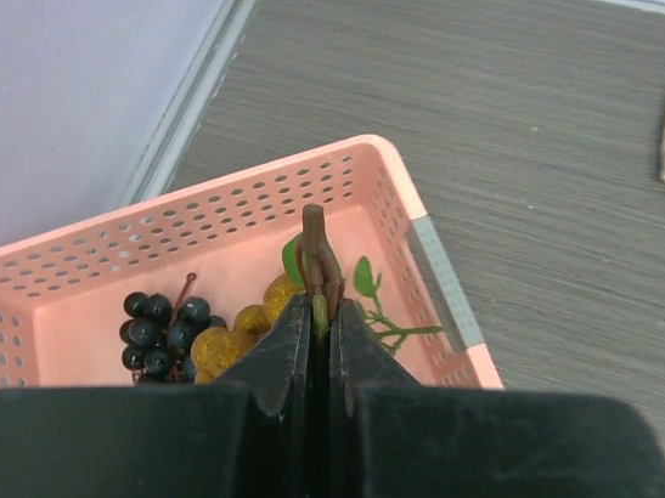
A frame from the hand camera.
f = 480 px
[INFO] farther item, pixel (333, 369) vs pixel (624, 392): pixel (624, 392)
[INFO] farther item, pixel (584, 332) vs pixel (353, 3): pixel (353, 3)
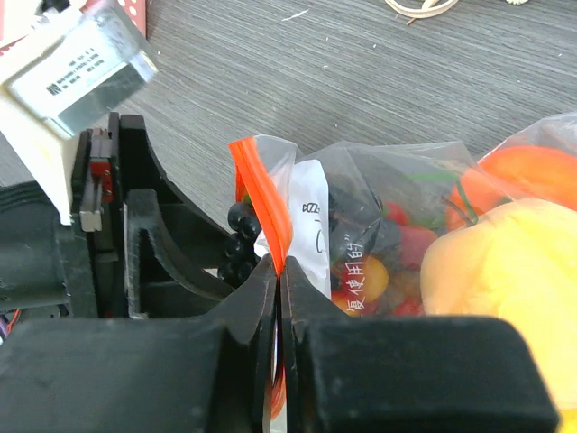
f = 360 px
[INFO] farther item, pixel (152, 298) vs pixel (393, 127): pixel (393, 127)
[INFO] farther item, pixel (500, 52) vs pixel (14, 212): pixel (500, 52)
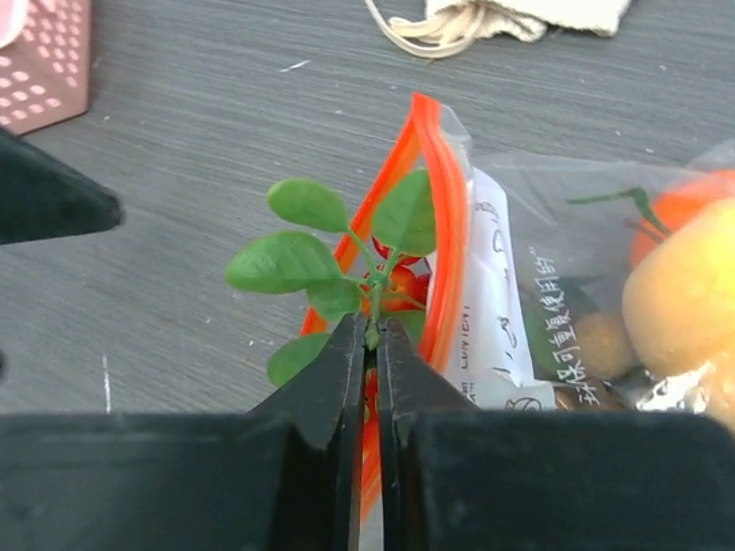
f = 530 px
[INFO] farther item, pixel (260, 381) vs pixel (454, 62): pixel (454, 62)
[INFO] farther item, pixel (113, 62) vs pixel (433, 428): pixel (113, 62)
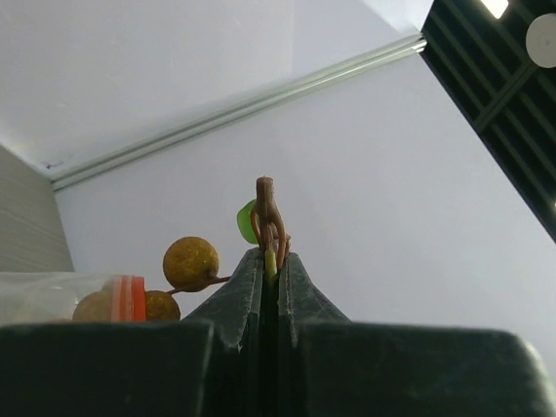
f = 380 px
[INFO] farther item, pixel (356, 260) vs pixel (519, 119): pixel (519, 119)
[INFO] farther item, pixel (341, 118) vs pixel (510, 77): pixel (510, 77)
